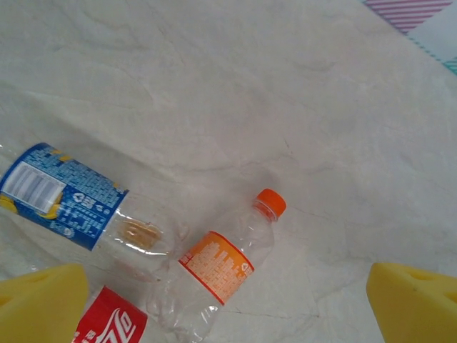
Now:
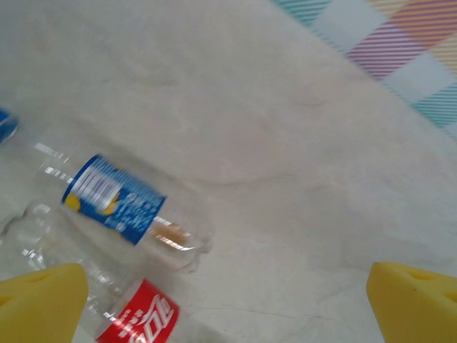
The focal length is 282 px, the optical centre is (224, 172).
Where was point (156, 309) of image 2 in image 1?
[112, 328]
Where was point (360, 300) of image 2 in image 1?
[366, 295]
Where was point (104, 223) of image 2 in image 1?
[49, 227]
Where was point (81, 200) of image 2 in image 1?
[15, 203]
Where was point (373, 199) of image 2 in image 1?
[387, 180]
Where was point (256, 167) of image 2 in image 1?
[247, 147]
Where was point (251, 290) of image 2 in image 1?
[239, 290]
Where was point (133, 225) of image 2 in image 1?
[83, 231]
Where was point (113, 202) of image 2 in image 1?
[56, 204]
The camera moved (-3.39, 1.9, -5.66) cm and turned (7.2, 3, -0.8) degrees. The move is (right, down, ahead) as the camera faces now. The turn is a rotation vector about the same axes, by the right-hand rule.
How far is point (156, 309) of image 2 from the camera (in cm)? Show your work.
Match in image 1: (112, 328)
Lens distortion: small
With the camera's turn undone = (112, 328) rotated by (-7.2, -3, 0.8) degrees = (81, 381)
Shift in x = 81 - 156 = -75 px
Pixels from centre = 81 - 224 = -143 px
Depth = (focal length * move right - pixels from centre * move ahead) / shift = (282 * (-3.39) - (-143) * (-5.66)) / (-75) = (-955.98 - 809.38) / (-75) = -1765.36 / (-75) = 23.5 cm
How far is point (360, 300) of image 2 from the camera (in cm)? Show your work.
Match in image 1: (366, 295)
Lens distortion: small
With the camera's turn undone = (366, 295) rotated by (-7.2, -3, 0.8) degrees = (355, 338)
Shift in y = 338 - 300 = 38 px
Pixels from centre = 338 - 172 = 166 px
Depth = (focal length * move down - pixels from centre * move ahead) / shift = (282 * 1.9 - 166 * (-5.66)) / 38 = (535.8 - (-939.56)) / 38 = 1475.36 / 38 = 38.8 cm
